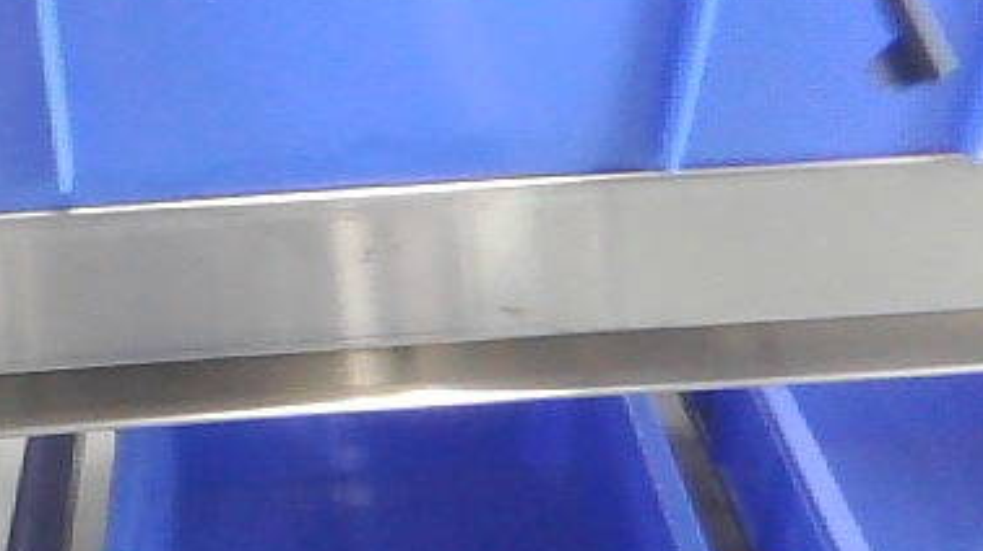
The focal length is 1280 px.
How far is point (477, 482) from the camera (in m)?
1.001
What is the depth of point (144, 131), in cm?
39.5
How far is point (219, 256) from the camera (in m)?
0.419
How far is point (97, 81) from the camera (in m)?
0.384
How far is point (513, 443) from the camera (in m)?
0.998
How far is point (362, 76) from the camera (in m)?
0.389
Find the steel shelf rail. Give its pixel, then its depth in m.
(123, 313), 0.428 m
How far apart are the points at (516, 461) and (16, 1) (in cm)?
74.1
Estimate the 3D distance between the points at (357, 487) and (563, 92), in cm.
68.5
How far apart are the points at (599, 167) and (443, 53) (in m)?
0.071
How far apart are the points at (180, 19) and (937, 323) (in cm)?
31.9
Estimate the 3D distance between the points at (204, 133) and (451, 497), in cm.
66.9
